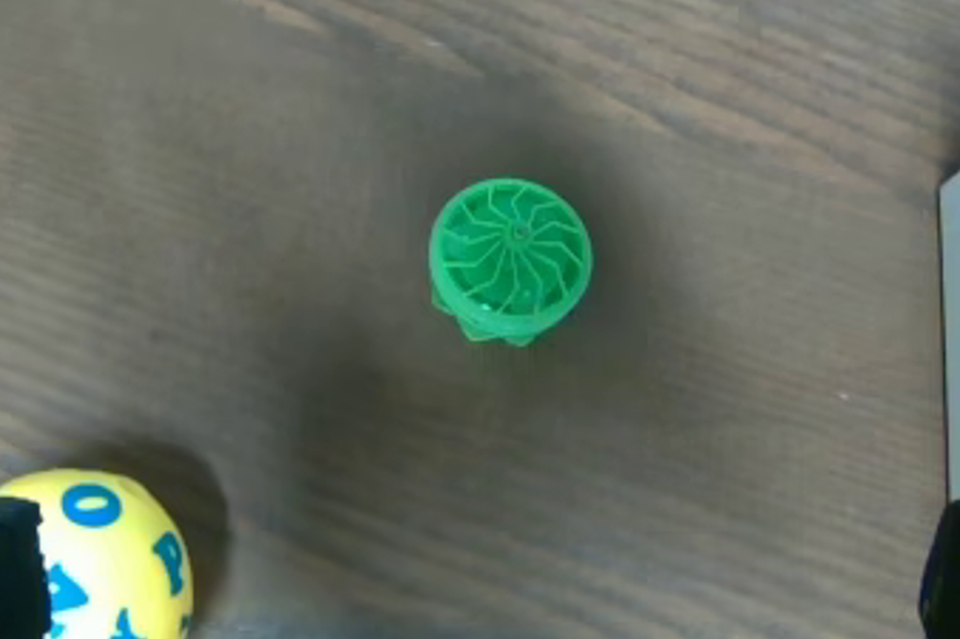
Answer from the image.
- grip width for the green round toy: 51 mm.
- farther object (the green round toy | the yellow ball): The green round toy.
